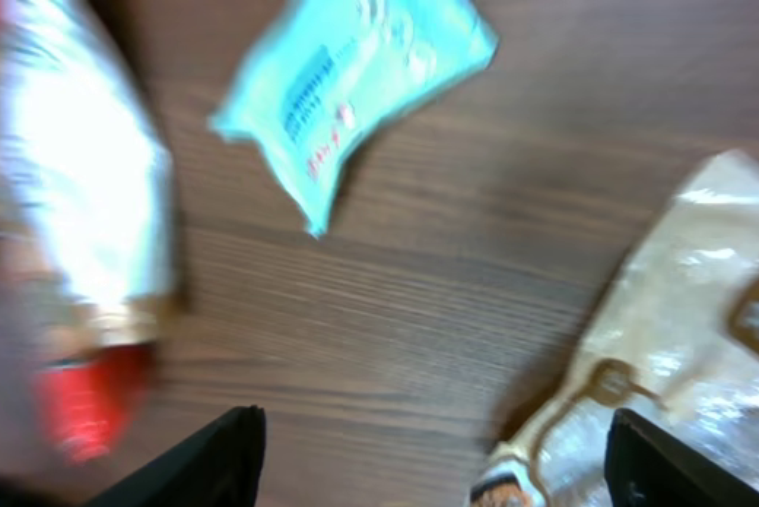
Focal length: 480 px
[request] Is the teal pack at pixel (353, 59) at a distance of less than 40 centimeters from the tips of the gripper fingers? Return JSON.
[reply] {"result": true}
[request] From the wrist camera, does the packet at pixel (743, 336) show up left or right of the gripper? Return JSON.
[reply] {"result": "right"}
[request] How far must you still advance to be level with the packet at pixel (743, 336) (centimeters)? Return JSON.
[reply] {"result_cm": 9.7}
